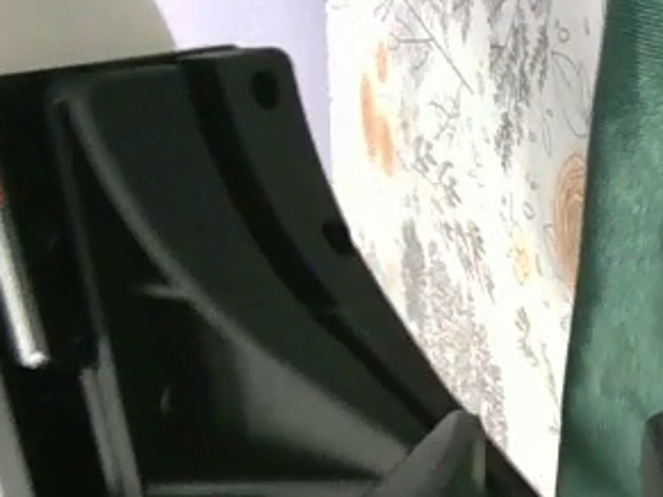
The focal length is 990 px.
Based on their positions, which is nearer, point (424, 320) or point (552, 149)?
point (552, 149)

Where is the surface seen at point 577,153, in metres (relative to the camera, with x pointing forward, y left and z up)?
(0.224, -0.057, 0.022)

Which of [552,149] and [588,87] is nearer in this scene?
[588,87]

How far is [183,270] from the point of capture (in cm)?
17.7

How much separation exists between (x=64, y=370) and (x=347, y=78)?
1.197 ft

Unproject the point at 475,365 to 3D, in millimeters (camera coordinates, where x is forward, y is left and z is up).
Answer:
(347, -51, -41)

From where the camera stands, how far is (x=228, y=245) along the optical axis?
0.18m

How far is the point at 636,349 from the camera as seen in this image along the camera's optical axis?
0.19m

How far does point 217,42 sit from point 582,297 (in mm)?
450

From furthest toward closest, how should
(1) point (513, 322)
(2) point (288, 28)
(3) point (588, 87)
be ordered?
(2) point (288, 28)
(1) point (513, 322)
(3) point (588, 87)

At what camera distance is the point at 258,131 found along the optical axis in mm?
200

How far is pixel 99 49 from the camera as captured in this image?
20.4 centimetres

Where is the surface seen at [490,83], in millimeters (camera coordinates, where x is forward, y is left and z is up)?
(283, -46, 47)

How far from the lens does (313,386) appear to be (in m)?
0.18

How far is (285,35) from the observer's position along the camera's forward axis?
2.081ft

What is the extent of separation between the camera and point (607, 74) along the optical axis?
0.19 meters

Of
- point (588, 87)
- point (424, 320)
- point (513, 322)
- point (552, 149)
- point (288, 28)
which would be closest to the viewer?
point (588, 87)

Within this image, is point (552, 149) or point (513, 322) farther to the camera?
point (513, 322)

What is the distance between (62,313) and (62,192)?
2.1 cm

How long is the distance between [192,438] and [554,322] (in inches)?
4.00

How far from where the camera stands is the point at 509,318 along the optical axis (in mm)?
295

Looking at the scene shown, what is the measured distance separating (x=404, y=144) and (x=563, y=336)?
18.5 centimetres

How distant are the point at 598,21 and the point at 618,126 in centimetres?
2.6
